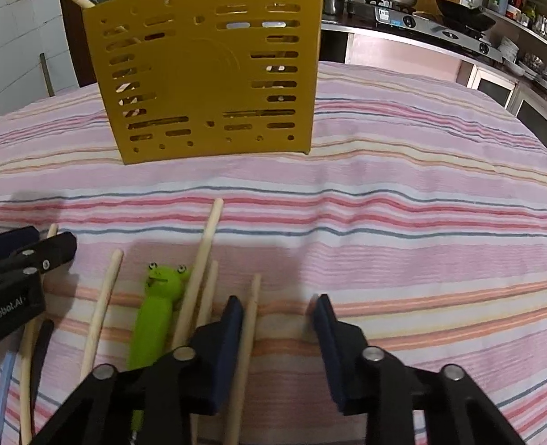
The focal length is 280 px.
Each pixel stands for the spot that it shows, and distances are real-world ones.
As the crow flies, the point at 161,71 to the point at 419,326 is 20.9 centimeters.
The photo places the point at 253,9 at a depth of 12.6 centimeters.
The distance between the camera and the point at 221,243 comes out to 14.5 centimeters.
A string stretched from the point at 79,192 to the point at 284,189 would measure 15.7 centimeters.
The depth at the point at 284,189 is 17.2 centimeters.
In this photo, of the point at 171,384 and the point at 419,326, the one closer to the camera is the point at 171,384.
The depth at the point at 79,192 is 17.4 centimeters.
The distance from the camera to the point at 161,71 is 14.9 centimeters.
